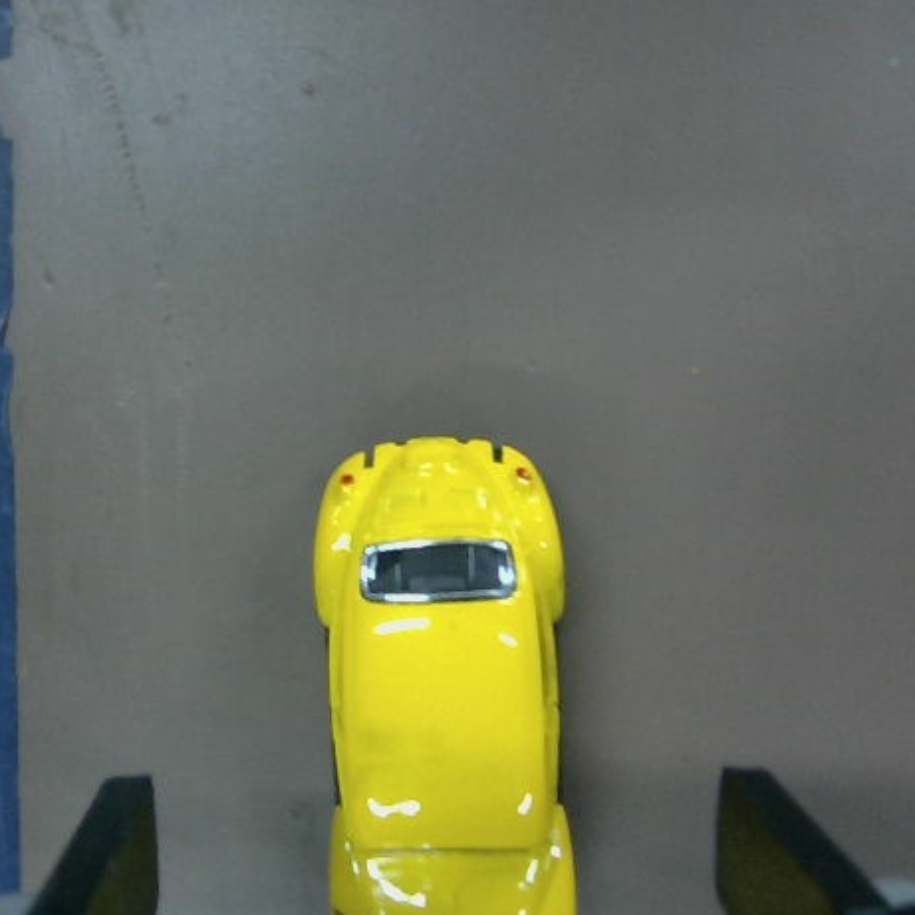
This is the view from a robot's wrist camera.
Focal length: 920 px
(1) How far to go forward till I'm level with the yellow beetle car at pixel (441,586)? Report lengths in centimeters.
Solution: 0.5 centimeters.
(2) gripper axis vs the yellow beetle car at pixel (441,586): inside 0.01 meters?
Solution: no
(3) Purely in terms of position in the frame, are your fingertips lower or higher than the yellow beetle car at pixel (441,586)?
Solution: Lower.
